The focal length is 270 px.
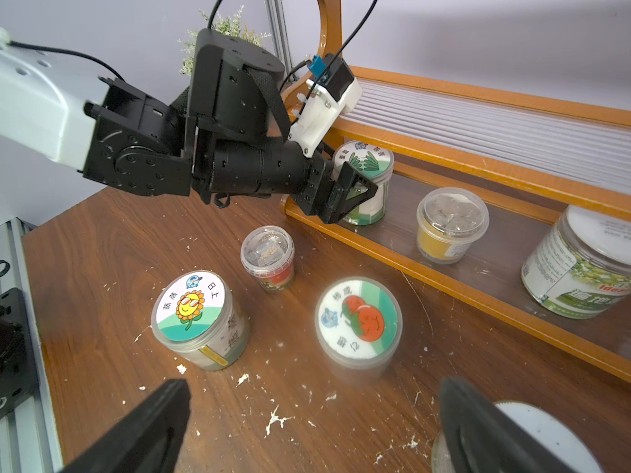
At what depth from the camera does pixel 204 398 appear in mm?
316

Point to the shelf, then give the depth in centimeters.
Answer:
[447, 285], 36.0 centimeters

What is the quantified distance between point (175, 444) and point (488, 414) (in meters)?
0.092

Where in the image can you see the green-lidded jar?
[364, 159]

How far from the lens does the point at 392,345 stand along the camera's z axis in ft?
0.834

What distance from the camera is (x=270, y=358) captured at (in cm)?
33.9

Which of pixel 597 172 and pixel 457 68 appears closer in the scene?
pixel 597 172

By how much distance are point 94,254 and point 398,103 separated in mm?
555

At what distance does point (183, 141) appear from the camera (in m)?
0.250

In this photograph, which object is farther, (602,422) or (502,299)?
(502,299)

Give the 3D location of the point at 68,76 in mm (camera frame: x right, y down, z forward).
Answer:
(-173, -104, 181)

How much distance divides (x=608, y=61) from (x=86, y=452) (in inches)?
22.09

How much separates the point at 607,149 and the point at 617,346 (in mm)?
199

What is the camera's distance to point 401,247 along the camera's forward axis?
0.422 meters

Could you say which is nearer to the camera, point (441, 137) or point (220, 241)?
point (441, 137)

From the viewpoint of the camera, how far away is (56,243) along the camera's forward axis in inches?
19.45

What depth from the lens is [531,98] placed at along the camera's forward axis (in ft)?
1.057

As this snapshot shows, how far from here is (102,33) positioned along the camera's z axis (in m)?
0.494

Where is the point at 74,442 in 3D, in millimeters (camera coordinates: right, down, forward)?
(-282, 224, 297)
